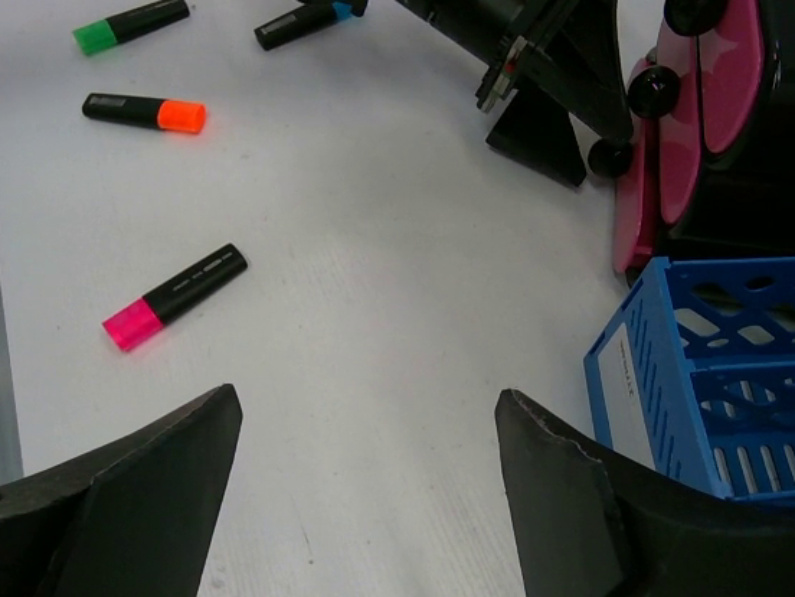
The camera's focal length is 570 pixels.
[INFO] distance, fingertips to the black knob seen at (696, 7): 284 mm
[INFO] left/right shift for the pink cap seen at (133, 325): left by 169 mm
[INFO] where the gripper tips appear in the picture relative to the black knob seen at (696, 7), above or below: below
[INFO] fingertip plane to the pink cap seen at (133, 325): 165 mm
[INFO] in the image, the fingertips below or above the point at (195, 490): above
